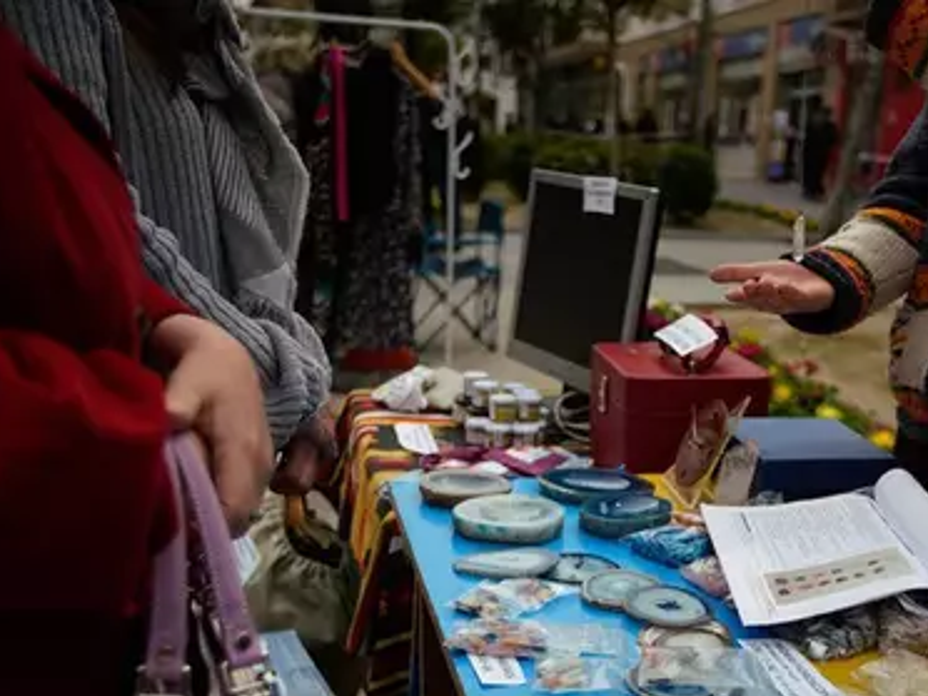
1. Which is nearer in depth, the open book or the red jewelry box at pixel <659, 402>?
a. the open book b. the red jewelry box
a.
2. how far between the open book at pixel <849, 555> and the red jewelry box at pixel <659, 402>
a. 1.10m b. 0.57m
b.
